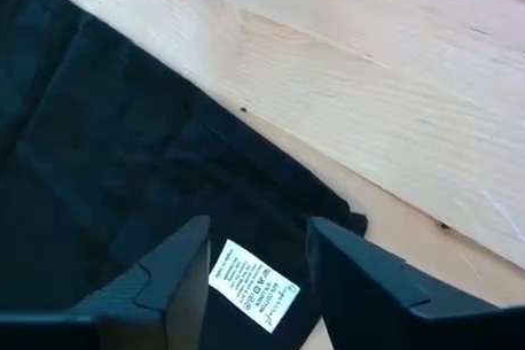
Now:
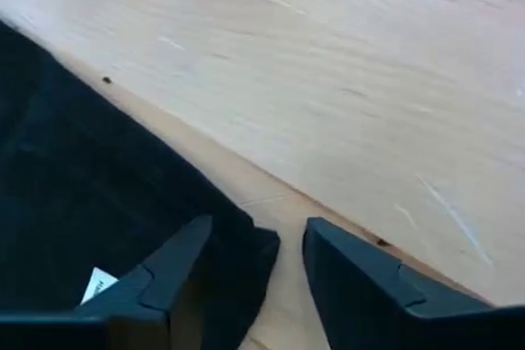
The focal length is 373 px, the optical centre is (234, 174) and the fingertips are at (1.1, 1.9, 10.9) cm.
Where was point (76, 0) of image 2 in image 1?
[224, 57]
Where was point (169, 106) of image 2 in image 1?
[289, 128]
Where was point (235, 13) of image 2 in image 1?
[339, 66]
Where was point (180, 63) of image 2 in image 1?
[299, 99]
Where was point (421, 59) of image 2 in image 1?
[476, 100]
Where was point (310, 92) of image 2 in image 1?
[395, 122]
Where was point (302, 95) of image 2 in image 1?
[389, 124]
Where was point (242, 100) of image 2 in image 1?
[345, 126]
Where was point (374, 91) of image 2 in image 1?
[443, 122]
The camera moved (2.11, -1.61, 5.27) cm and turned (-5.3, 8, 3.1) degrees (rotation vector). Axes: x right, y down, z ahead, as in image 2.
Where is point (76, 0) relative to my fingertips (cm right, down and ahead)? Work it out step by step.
Match in image 1: (224, 57)
Lens distortion: small
Without the rotation = (224, 57) rotated by (5.3, -8, -3.1) degrees = (162, 18)
Disparity in x = 162 − 76 = 86 px
Pixels from centre = 162 − 234 = -72 px
Depth = (focal length × move right − pixels from centre × move ahead) ÷ disparity = (373 × 2.11 − (-72) × 5.27) ÷ 86 = (787.03 − (-379.44)) ÷ 86 = 1166.47 ÷ 86 = 13.6 cm
Right of the camera = (x − centre x) × depth ÷ focal length = (76 − 234) × 13.6 ÷ 373 = -5.8 cm
Down from the camera = (y − centre y) × depth ÷ focal length = (0 − 174) × 13.6 ÷ 373 = -6.3 cm
Offset = (right, down, depth) − fingertips = (-5.8, -6.3, 13.6) − (1.1, 1.9, 10.9) = (-6.9, -8.2, 2.7) cm
Would the fingertips close on that exact spot? no
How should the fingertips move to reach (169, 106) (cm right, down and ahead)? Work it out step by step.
Match in image 1: (289, 128)
Lens distortion: small
Without the rotation = (289, 128) rotated by (5.3, -8, -3.1) degrees = (233, 92)
Disparity in x = 233 − 169 = 64 px
Pixels from centre = 233 − 234 = -1 px
Depth = (focal length × move right − pixels from centre × move ahead) ÷ disparity = (373 × 2.11 − (-1) × 5.27) ÷ 64 = (787.03 − (-5.27)) ÷ 64 = 792.3 ÷ 64 = 12.4 cm
Right of the camera = (x − centre x) × depth ÷ focal length = (169 − 234) × 12.4 ÷ 373 = -2.2 cm
Down from the camera = (y − centre y) × depth ÷ focal length = (106 − 174) × 12.4 ÷ 373 = -2.3 cm
Offset = (right, down, depth) − fingertips = (-2.2, -2.3, 12.4) − (1.1, 1.9, 10.9) = (-3.3, -4.2, 1.5) cm
Would the fingertips close on that exact spot? no
